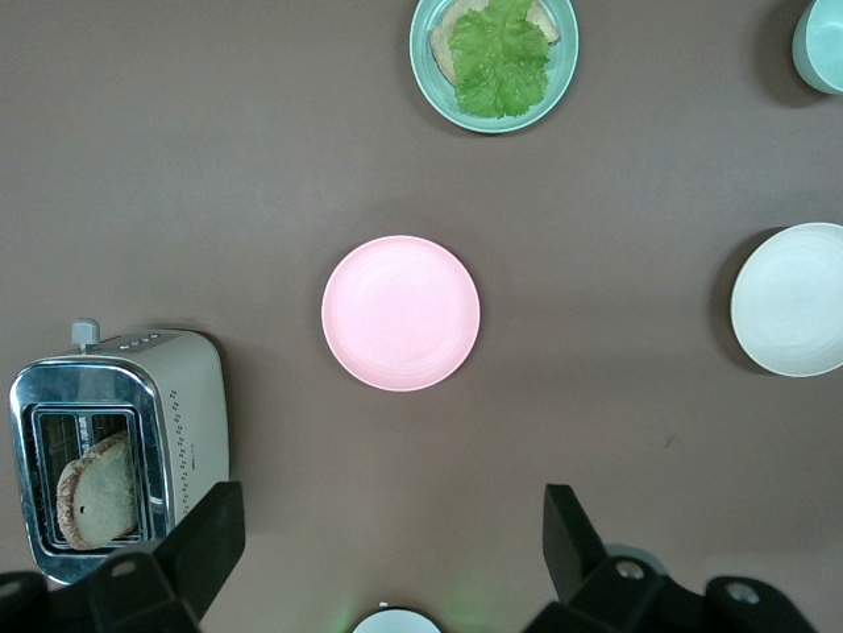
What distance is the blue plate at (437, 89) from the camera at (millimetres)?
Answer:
609 millimetres
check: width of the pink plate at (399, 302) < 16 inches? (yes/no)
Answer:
yes
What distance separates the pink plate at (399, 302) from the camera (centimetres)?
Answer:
66.3 centimetres
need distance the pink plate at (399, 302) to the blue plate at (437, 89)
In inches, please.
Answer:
10.4 inches
